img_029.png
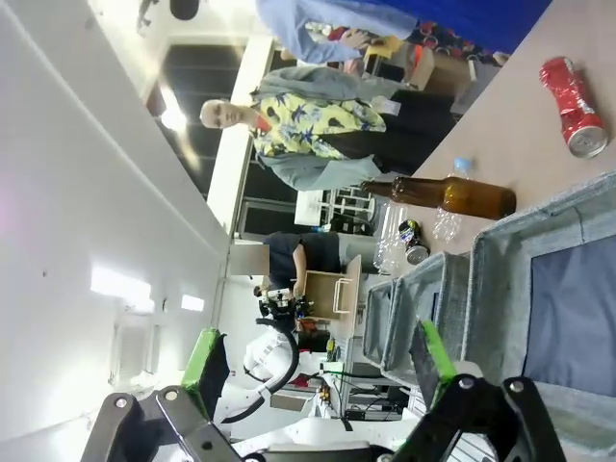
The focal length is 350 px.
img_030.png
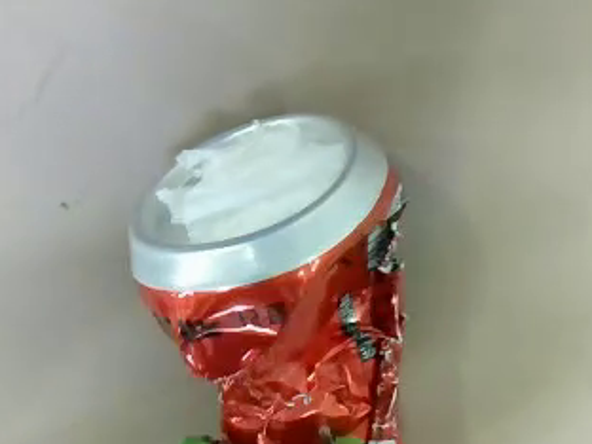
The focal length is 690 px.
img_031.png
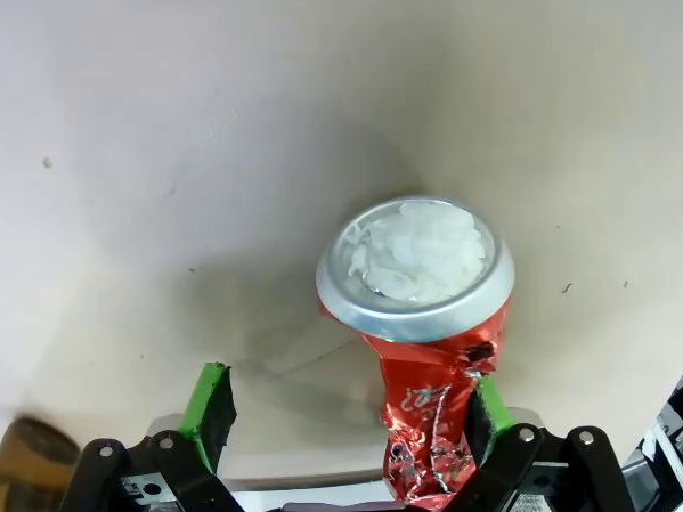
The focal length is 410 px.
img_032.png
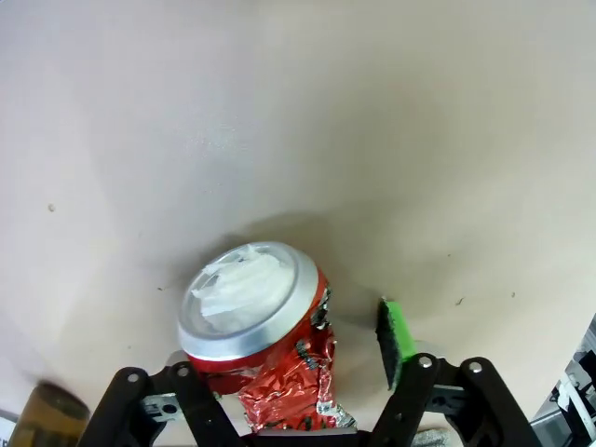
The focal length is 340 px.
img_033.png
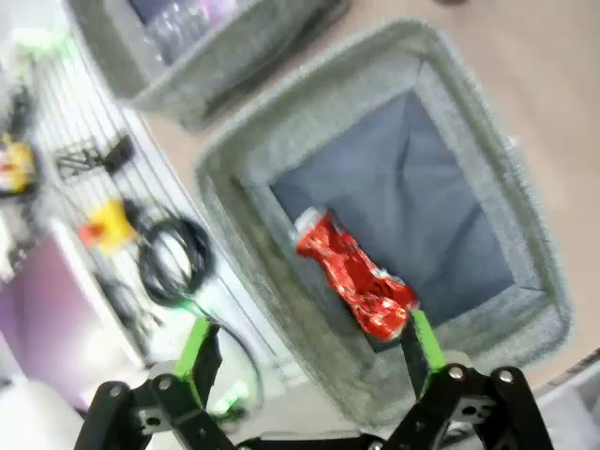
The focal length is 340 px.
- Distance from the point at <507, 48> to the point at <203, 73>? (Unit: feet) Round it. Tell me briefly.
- About 1 foot.
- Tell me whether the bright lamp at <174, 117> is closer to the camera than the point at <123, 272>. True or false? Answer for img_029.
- False
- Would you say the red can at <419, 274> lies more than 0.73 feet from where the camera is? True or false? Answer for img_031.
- False
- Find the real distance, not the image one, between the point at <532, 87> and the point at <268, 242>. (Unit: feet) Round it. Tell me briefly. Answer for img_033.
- About 1 foot, straight-line.
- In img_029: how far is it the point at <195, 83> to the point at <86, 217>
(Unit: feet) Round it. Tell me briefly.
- About 10 feet, straight-line.
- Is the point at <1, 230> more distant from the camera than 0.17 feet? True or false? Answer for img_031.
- True
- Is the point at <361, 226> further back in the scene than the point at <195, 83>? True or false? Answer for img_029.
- True
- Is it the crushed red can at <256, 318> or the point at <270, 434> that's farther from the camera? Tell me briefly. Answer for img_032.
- The crushed red can at <256, 318>, by depth.
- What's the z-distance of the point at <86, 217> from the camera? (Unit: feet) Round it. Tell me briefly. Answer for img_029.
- 7 feet from the camera.
